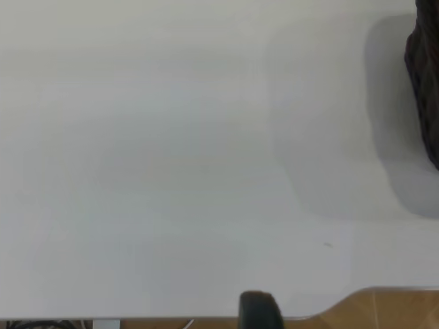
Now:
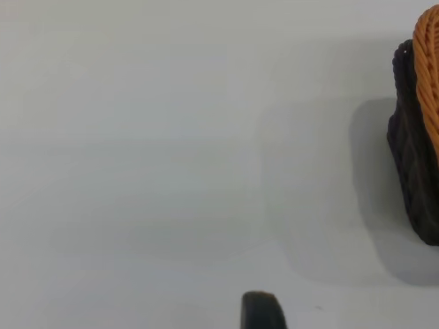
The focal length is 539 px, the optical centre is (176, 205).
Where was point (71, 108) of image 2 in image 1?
[65, 38]
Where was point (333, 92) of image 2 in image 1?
[347, 9]
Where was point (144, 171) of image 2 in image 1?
[146, 107]
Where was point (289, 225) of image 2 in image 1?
[299, 159]
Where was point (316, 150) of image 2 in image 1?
[328, 76]
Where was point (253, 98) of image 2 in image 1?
[261, 19]
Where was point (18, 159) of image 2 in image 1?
[12, 98]
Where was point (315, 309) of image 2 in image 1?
[326, 245]
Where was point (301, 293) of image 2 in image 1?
[311, 230]
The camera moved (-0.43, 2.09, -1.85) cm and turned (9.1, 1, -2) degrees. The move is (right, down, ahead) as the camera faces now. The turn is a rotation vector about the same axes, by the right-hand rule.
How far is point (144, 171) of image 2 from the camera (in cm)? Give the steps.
In image 1: (146, 107)
Lens distortion: small
With the camera's turn undone = (146, 107) rotated by (-9.1, -1, 2) degrees = (139, 192)
Disparity in y = 192 - 171 = 21 px
Pixels from centre = 192 - 205 = -13 px
Depth = (focal length * move down - pixels from centre * move ahead) / disparity = (539 * 2.09 - (-13) * (-1.85)) / 21 = (1126.51 - 24.05) / 21 = 1102.46 / 21 = 52.5 cm
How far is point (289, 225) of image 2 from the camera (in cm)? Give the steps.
In image 1: (299, 159)
Lens distortion: small
With the camera's turn undone = (299, 159) rotated by (-9.1, -1, 2) degrees = (289, 249)
Disparity in y = 249 - 225 = 24 px
Pixels from centre = 249 - 205 = 44 px
Depth = (focal length * move down - pixels from centre * move ahead) / disparity = (539 * 2.09 - 44 * (-1.85)) / 24 = (1126.51 - (-81.4)) / 24 = 1207.91 / 24 = 50.3 cm
